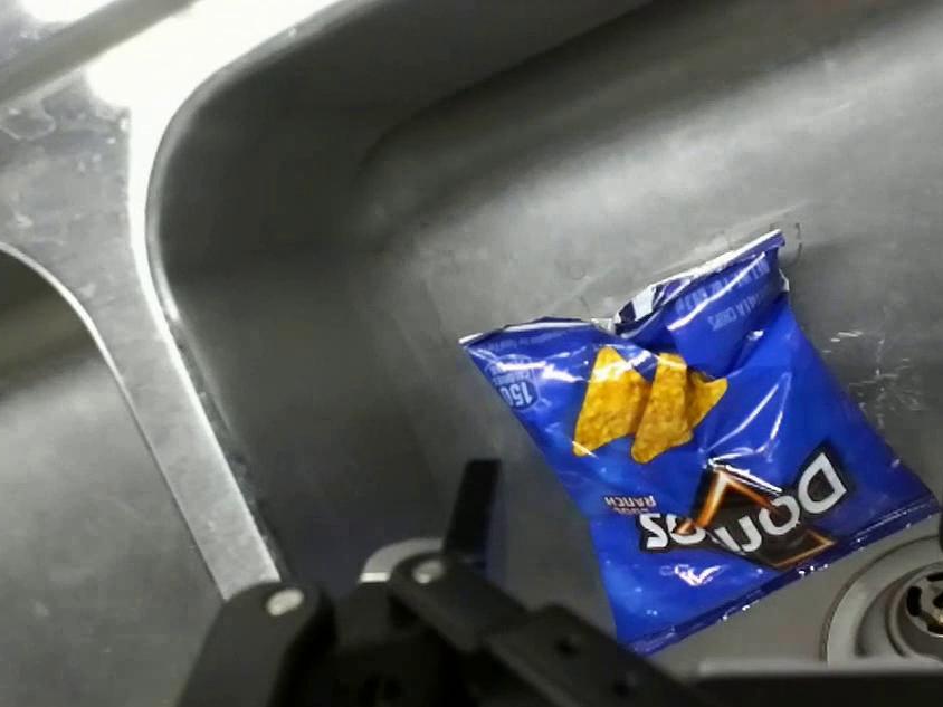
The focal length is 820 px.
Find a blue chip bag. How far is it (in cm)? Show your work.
Pixel: (729, 470)
Opposite edges: (633, 299), (784, 582)
Span in pixels = √((784 - 633)² + (582 - 299)²) = 321 px
Real span ≈ 11.7 cm
Distance = focal length × real span / span in pixels = 820 × 11.7 / 321 = 29.9 cm
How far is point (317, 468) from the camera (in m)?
0.26
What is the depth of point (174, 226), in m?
0.22
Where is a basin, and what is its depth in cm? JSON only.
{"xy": [34, 599], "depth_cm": 42.2}
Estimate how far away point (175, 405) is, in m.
0.23
